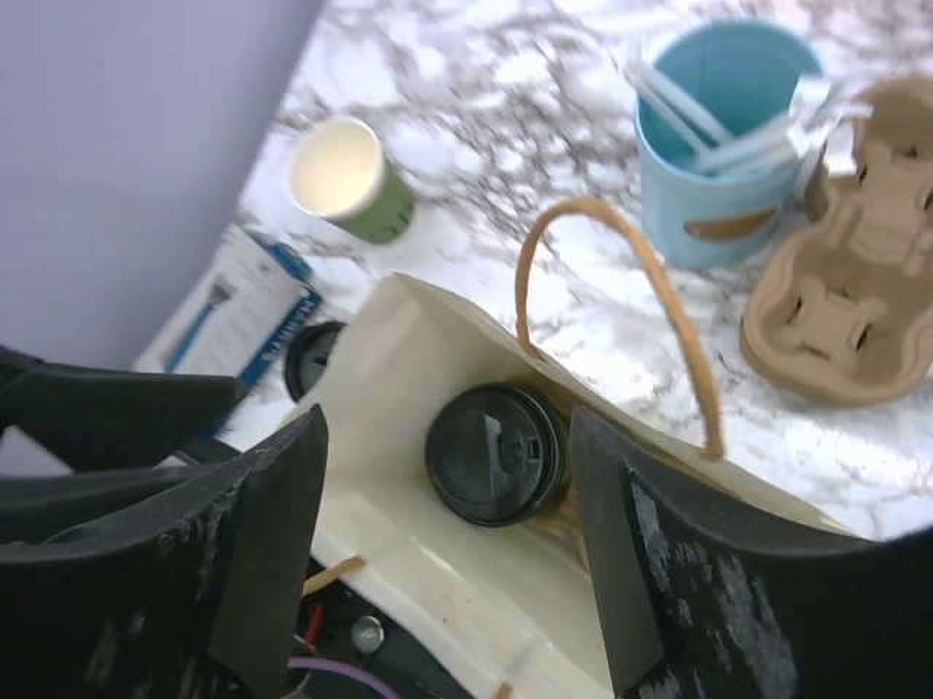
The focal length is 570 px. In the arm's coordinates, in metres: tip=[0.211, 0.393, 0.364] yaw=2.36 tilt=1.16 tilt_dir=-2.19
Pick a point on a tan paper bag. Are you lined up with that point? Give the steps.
Tan paper bag: pixel (497, 600)
Spot straight below the gripper: (607, 479)
Error right in the image ≈ -0.030 m
Error up in the image ≈ -0.062 m
Image right, in the arm's axes = (cos(yaw), sin(yaw)) = (cos(2.36), sin(2.36)) = (-0.710, 0.704)
Image up, in the arm's axes = (-sin(yaw), cos(yaw)) = (-0.704, -0.710)
Move = error right · image right + error up · image up = -0.030 · (-0.710, 0.704) + (-0.062) · (-0.704, -0.710) = (0.065, 0.023) m
Goal = tip + move = (0.211, 0.393) + (0.065, 0.023) = (0.276, 0.416) m
Length of the move = √(0.065² + 0.023²) = 0.069 m
Lined up (within 0.02 m)? 0.069 ≥ 0.02, so no
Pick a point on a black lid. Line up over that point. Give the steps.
Black lid: pixel (493, 455)
Spot straight below the gripper: (607, 479)
Error right in the image ≈ -0.052 m
Error up in the image ≈ 0.011 m
Image right, in the arm's axes = (cos(yaw), sin(yaw)) = (cos(2.36), sin(2.36)) = (-0.710, 0.704)
Image up, in the arm's axes = (-sin(yaw), cos(yaw)) = (-0.704, -0.710)
Move = error right · image right + error up · image up = -0.052 · (-0.710, 0.704) + 0.011 · (-0.704, -0.710) = (0.029, -0.044) m
Goal = tip + move = (0.211, 0.393) + (0.029, -0.044) = (0.240, 0.349) m
Length of the move = √(0.029² + (-0.044)²) = 0.053 m
Lined up already (within 0.02 m)? 0.053 ≥ 0.02, so no
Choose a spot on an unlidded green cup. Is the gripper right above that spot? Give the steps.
Unlidded green cup: pixel (344, 182)
Spot straight below the gripper: (607, 479)
Error right in the image ≈ -0.183 m
Error up in the image ≈ 0.240 m
Image right, in the arm's axes = (cos(yaw), sin(yaw)) = (cos(2.36), sin(2.36)) = (-0.710, 0.704)
Image up, in the arm's axes = (-sin(yaw), cos(yaw)) = (-0.704, -0.710)
Move = error right · image right + error up · image up = -0.183 · (-0.710, 0.704) + 0.240 · (-0.704, -0.710) = (-0.039, -0.299) m
Goal = tip + move = (0.211, 0.393) + (-0.039, -0.299) = (0.172, 0.094) m
Length of the move = √((-0.039)² + (-0.299)²) = 0.302 m
Lined up (within 0.02 m)? 0.302 ≥ 0.02, so no
